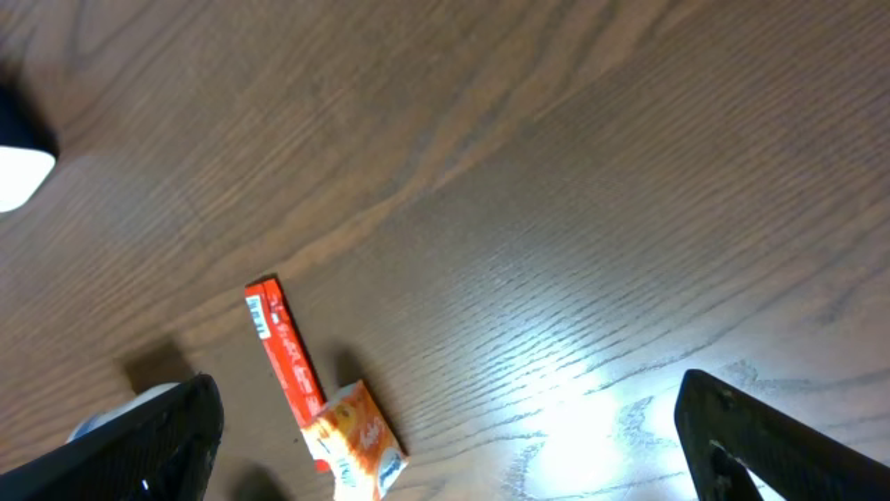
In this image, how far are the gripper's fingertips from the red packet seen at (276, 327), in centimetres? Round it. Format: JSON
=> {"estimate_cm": 27}
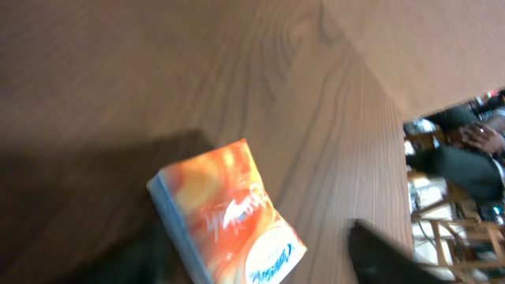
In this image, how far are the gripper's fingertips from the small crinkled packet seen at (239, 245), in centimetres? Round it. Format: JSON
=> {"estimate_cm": 2}
